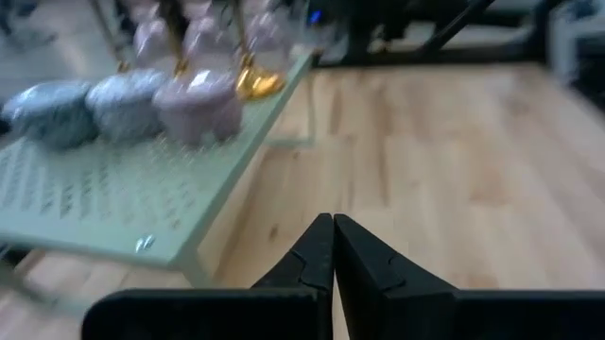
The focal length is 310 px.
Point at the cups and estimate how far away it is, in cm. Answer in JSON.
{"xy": [132, 99], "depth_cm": 22.0}
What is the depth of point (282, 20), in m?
0.337
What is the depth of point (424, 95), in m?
0.520
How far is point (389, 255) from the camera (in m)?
0.073
